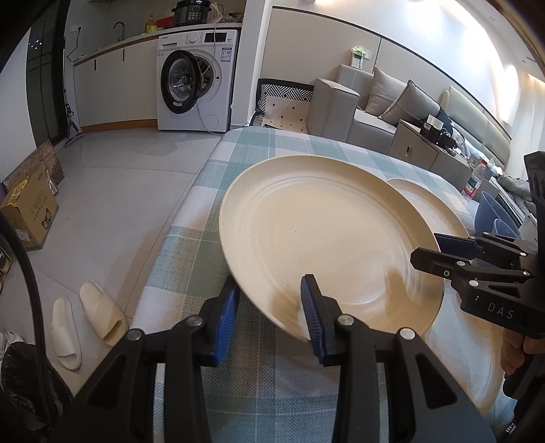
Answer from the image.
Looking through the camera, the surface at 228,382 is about 11.2 centimeters away.
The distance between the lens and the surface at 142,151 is 120.3 centimeters.
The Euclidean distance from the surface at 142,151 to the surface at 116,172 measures 28.1 centimeters.
